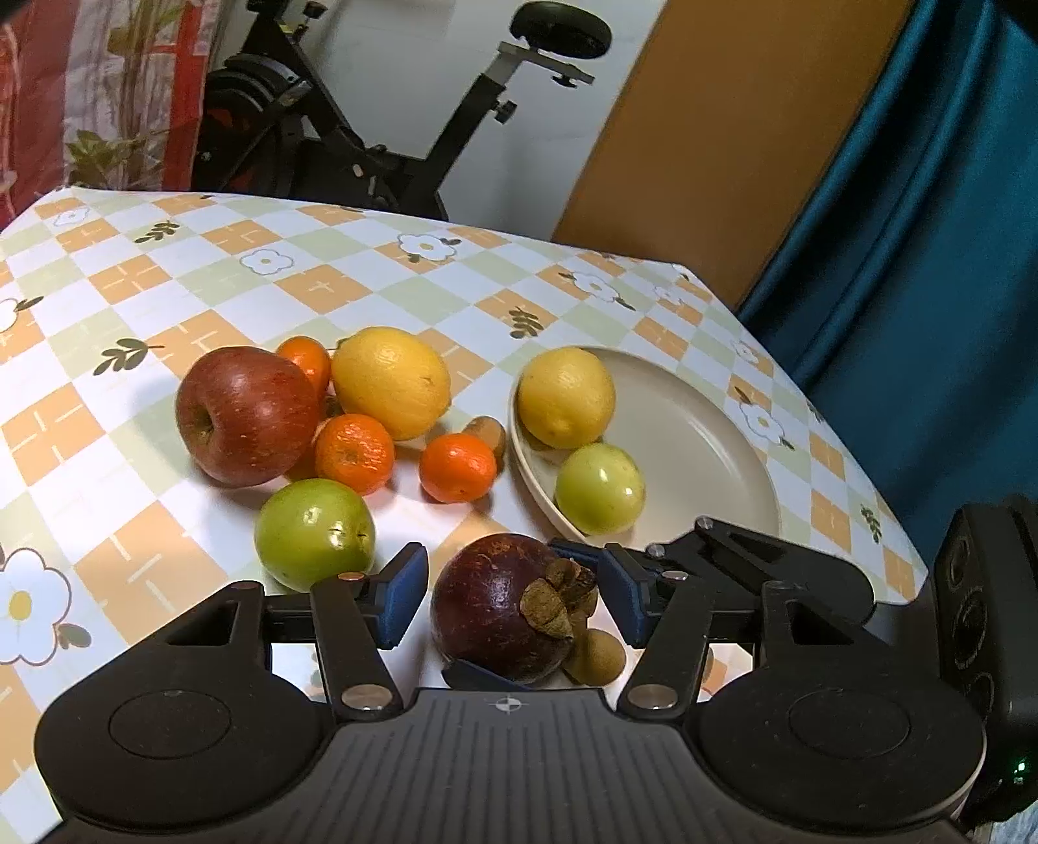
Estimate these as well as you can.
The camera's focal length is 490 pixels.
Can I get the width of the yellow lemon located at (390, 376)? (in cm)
6.1 cm

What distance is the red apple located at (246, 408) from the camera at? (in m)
0.169 m

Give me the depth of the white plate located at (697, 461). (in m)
0.325 m

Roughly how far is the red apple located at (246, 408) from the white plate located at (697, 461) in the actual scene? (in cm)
28.3 cm

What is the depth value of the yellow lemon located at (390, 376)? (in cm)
21.8 cm

